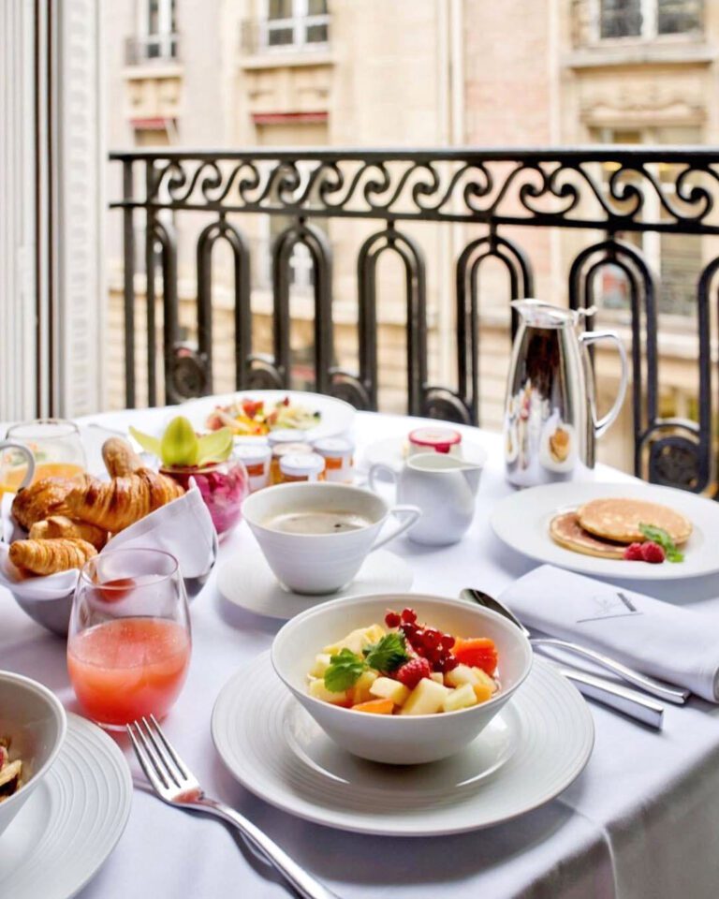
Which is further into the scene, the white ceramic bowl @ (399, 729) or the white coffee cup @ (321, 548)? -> the white coffee cup
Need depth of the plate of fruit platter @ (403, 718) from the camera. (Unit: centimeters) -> 94.7 cm
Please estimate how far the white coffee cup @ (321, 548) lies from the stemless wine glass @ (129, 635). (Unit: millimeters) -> 196 mm
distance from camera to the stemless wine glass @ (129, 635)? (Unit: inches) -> 41.4 in
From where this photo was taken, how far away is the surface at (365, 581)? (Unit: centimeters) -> 127.1 cm
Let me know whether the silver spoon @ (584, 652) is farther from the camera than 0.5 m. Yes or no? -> yes
